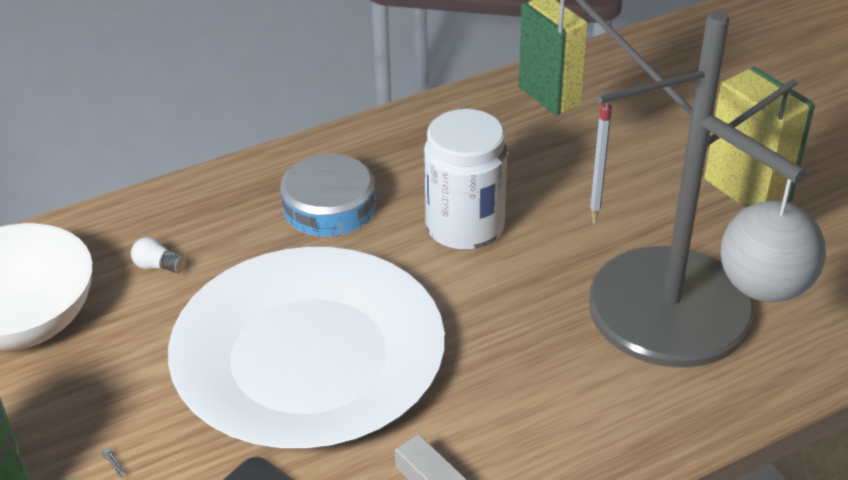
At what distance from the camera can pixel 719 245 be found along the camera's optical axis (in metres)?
1.109

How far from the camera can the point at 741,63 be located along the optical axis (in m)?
1.320

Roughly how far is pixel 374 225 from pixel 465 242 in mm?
92

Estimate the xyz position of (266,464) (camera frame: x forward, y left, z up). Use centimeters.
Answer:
(92.5, 11.6, -16.6)

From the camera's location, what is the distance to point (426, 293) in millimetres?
1038

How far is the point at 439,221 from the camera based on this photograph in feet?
3.577

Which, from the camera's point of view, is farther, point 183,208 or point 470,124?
point 183,208

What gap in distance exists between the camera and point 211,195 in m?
1.169

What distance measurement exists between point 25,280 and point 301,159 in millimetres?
284

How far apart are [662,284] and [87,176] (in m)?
1.679

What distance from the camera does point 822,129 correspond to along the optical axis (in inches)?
48.54

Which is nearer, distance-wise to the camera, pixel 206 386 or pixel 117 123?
pixel 206 386

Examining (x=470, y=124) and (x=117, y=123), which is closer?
(x=470, y=124)

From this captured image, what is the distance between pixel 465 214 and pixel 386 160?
6.28 inches

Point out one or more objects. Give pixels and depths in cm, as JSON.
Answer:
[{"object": "bulb", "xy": [156, 256], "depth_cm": 107.6}, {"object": "ball", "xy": [773, 251], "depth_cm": 87.6}]

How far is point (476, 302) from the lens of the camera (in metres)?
1.060

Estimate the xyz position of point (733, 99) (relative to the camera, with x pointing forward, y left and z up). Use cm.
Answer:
(101.4, -25.1, 11.4)

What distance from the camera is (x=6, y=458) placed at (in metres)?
0.856
